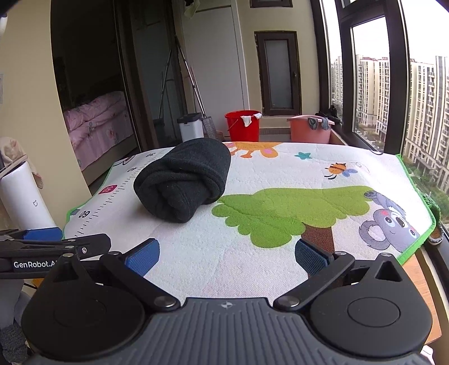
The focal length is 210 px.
Operator: Edge to edge, how wide is the dark garment seen at [189, 178] in cm? Roughly is fine.
Robot: 10 centimetres.
Operator: How far from the camera would you say the dark garment seen at [189, 178] is in cm? Roughly is fine.
Robot: 30 centimetres.
